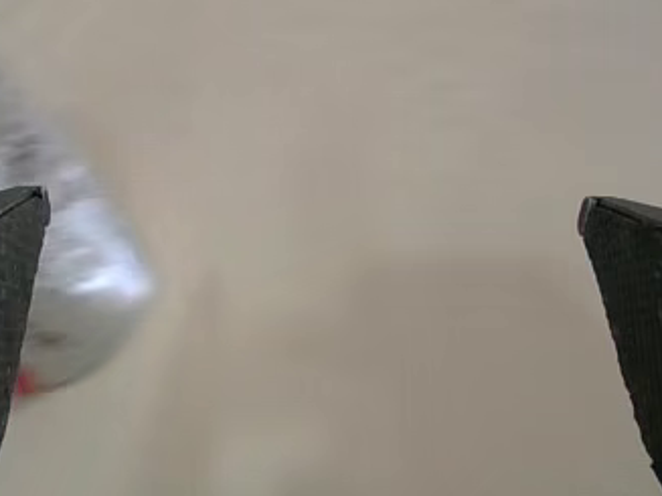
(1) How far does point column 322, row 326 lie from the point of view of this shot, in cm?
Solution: 18.3 cm.
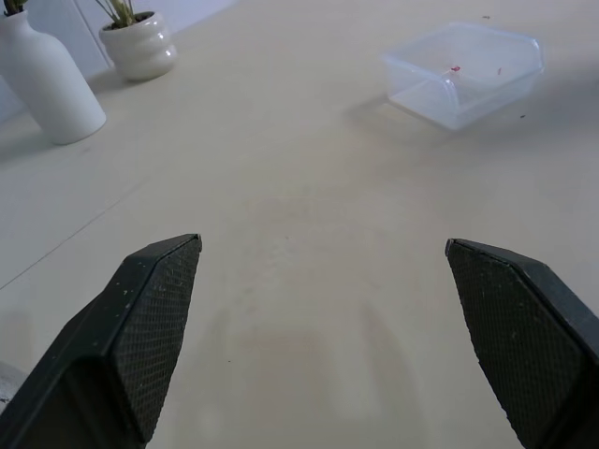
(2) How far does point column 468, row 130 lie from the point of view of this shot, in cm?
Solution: 28.5 cm.
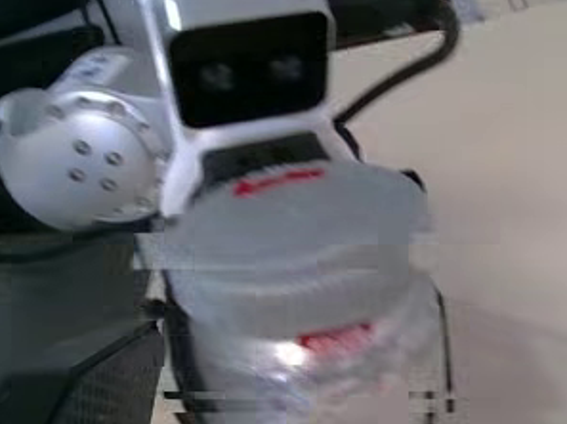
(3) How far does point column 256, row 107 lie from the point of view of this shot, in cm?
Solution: 20.9 cm.
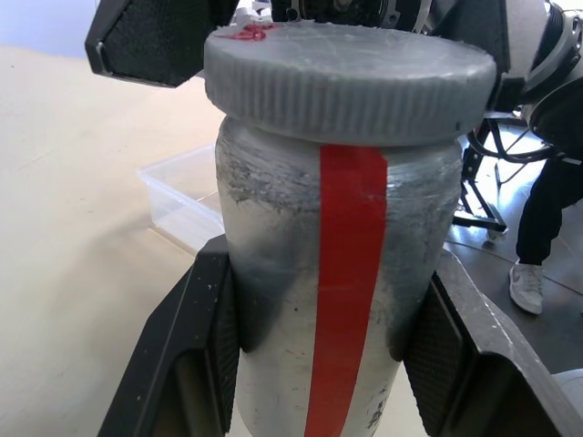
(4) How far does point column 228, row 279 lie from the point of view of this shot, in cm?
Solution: 7.2 cm.
